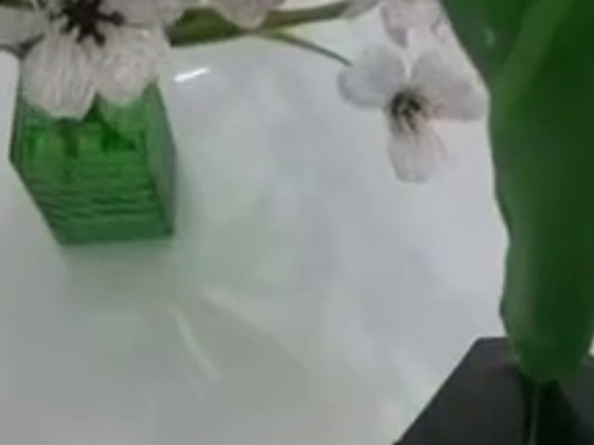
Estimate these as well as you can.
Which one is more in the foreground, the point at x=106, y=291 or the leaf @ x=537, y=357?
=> The leaf @ x=537, y=357.
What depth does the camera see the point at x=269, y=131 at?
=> 44.3 centimeters.
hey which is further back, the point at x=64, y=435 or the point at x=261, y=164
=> The point at x=261, y=164.
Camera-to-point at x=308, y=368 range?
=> 38.3 centimeters.
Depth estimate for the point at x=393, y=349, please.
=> 38.4 centimeters.
